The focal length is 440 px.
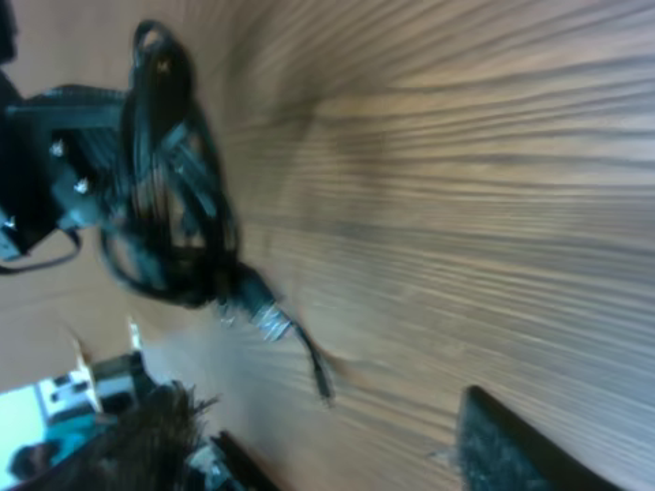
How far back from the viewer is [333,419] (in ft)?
1.10

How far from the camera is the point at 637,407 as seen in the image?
0.519 feet

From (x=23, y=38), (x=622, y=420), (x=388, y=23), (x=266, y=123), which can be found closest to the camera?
(x=622, y=420)

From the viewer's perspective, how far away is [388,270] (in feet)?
0.82

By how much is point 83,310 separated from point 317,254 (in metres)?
0.73

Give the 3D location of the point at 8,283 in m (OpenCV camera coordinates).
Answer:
(-0.564, 0.067, 0.784)

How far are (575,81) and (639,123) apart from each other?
0.03 meters

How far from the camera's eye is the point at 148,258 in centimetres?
18.2

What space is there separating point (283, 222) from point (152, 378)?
0.65 meters

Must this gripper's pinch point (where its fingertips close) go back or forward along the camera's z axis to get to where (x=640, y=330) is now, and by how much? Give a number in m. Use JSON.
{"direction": "forward", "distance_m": 0.057}

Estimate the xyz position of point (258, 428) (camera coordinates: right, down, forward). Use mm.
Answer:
(-71, 192, 462)

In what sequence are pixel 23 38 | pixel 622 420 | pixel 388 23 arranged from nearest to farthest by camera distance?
1. pixel 622 420
2. pixel 388 23
3. pixel 23 38

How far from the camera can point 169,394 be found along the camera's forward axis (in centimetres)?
8.2

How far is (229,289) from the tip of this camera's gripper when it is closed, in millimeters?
128

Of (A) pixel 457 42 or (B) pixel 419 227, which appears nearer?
(A) pixel 457 42

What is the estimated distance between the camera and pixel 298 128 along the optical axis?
0.939 feet

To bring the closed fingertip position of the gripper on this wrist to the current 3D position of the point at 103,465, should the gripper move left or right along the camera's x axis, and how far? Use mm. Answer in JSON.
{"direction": "left", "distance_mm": 31}

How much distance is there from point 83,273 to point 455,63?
2.767 feet

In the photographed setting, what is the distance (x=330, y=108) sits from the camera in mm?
256

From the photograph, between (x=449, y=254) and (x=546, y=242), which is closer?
(x=546, y=242)

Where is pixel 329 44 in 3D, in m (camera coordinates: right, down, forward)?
(0.001, -0.112, 0.245)

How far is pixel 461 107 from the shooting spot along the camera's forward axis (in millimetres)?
188

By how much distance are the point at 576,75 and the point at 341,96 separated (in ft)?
0.41

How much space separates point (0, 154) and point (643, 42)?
259 mm

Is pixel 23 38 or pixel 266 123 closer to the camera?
pixel 266 123

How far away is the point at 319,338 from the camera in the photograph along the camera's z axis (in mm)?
324

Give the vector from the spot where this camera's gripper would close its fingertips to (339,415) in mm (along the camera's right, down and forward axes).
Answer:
(8, 91, 232)
